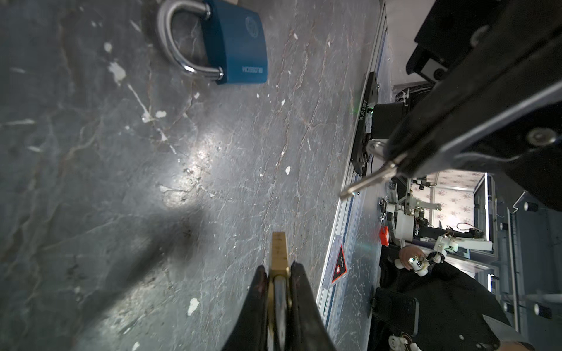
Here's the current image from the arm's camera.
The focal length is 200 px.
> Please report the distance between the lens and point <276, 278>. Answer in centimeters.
~7.8 cm
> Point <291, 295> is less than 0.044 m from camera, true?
no
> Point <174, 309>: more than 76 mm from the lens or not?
yes
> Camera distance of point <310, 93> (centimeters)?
~20.3 cm
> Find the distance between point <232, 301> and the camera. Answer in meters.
~0.134 m
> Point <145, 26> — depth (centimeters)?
~8.2 cm
